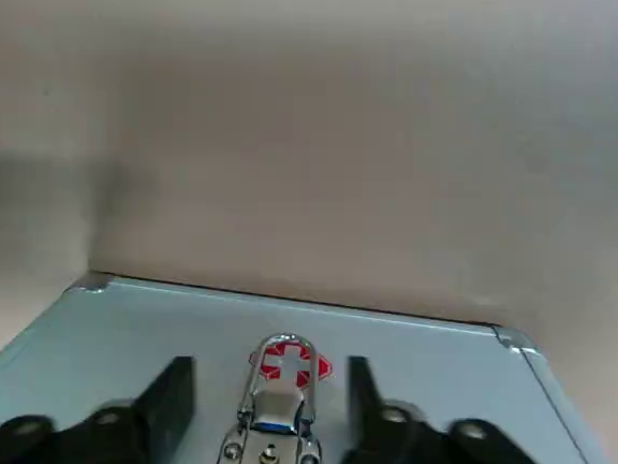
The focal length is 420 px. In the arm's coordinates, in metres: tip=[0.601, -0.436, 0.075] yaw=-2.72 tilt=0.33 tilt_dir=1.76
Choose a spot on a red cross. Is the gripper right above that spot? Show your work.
Red cross: pixel (288, 366)
Going straight down, the gripper lands at: (272, 374)
Gap right in the picture ≈ 0.004 m
Gap up in the picture ≈ -0.006 m
Picture right, in the arm's axes = (cos(yaw), sin(yaw)) = (cos(-2.72), sin(-2.72)) = (-0.912, -0.409)
Picture up, in the arm's axes = (-sin(yaw), cos(yaw)) = (0.409, -0.912)
Move = gap right · picture right + gap up · picture up = 0.004 · (-0.912, -0.409) + (-0.006) · (0.409, -0.912) = (-0.006, 0.004) m
New position = tip + move = (0.601, -0.436) + (-0.006, 0.004) = (0.595, -0.432) m
Distance to move = √((-0.006)² + 0.004²) = 0.007 m
Lined up (within 0.02 m)? 0.007 < 0.02, so yes
